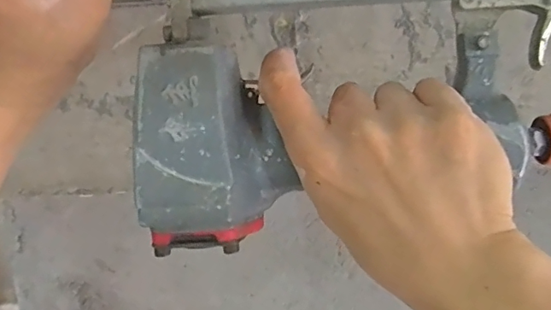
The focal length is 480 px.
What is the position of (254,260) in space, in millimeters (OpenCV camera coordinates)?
(-32, 155, 716)

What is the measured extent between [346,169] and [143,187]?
100 mm

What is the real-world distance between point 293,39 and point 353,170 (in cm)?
32.9

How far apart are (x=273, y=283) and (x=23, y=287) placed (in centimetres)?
38.4

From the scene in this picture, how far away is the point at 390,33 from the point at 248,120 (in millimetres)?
314

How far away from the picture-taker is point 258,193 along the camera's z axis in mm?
251

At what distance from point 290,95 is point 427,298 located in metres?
0.111

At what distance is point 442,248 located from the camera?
21.1cm

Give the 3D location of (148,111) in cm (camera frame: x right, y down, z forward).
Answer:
(-6.3, -2.2, 23.6)

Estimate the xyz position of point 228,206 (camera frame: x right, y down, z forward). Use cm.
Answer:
(-2.3, 2.5, 23.9)

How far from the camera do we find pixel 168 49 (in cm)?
23.3

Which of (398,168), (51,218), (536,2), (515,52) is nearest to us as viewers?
(398,168)

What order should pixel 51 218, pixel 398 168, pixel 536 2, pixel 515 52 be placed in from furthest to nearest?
pixel 51 218
pixel 515 52
pixel 536 2
pixel 398 168

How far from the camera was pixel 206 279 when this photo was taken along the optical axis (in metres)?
0.727

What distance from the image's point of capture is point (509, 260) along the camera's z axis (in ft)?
0.677

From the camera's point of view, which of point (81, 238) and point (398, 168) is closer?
point (398, 168)

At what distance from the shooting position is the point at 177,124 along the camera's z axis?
0.235 metres

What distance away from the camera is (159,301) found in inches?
29.28

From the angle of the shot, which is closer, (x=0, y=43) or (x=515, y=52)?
(x=0, y=43)

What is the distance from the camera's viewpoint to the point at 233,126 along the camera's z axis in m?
0.241

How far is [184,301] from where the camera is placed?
73.9cm

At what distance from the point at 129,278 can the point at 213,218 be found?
553mm

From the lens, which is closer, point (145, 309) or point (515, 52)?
point (515, 52)
